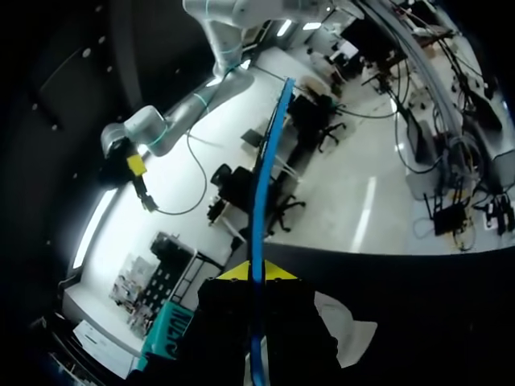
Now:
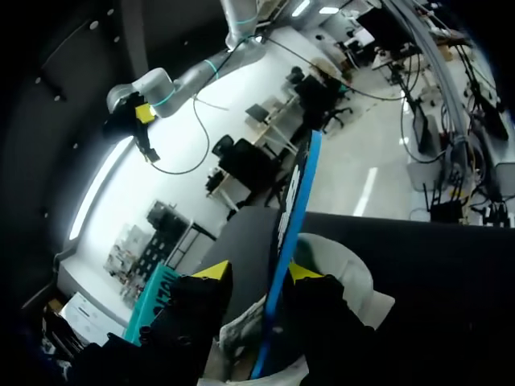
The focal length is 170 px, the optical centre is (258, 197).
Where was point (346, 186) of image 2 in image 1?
[347, 204]
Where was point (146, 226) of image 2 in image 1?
[151, 257]
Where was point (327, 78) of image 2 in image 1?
[318, 96]
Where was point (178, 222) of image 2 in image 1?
[182, 252]
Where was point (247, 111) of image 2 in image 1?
[242, 137]
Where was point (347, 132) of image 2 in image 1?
[342, 148]
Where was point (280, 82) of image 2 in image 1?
[272, 105]
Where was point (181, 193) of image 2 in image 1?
[183, 223]
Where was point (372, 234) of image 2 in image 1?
[373, 270]
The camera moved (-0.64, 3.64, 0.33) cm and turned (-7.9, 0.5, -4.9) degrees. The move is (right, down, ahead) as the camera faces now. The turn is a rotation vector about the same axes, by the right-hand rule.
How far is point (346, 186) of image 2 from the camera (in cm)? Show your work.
Same point in image 1: (347, 204)
Lens distortion: too large to triangulate
Depth by eye ~ 141.7 cm
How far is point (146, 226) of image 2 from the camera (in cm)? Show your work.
Same point in image 1: (151, 257)
Lens distortion: too large to triangulate
Depth by eye ~ 246.0 cm
